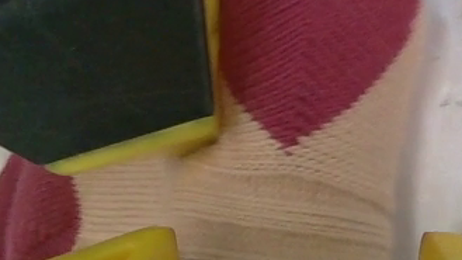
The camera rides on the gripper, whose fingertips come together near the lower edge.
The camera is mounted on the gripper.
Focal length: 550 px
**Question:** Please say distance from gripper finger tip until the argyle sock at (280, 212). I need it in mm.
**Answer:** 11

